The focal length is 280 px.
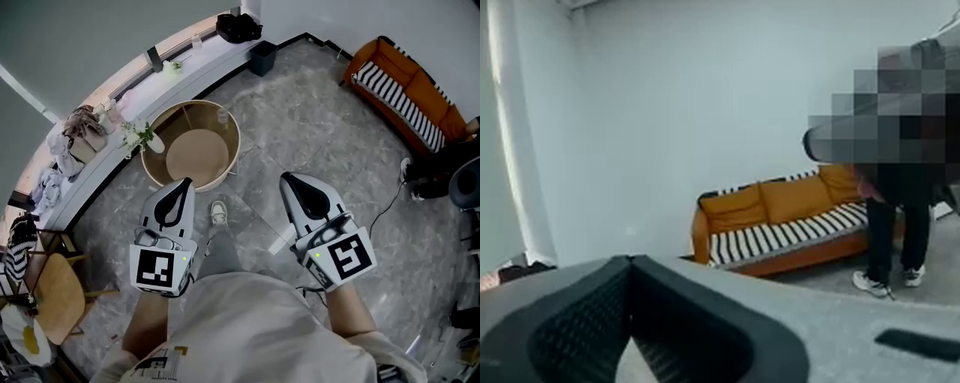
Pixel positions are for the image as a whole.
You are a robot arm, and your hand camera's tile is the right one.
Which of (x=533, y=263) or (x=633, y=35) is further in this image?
(x=633, y=35)

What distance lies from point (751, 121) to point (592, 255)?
1858 mm

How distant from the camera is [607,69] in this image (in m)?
2.401

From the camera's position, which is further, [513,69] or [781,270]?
[781,270]

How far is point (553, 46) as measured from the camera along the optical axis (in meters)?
1.817

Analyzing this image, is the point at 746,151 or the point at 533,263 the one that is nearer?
the point at 533,263

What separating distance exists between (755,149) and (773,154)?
7.11 inches

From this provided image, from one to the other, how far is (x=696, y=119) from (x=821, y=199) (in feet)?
4.275

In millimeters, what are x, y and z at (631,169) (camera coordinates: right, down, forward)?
(-850, -197, 2599)

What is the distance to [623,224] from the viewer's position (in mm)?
2687

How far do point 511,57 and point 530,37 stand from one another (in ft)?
0.892

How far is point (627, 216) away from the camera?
2.676 m

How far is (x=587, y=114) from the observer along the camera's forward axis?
7.855 feet

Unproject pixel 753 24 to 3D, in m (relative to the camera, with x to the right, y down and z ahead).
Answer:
(0.416, -1.582, 2.454)

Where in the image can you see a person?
(911, 224)

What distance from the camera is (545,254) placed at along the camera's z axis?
1.586 metres

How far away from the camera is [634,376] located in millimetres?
1441

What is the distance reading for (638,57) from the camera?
241.3 cm
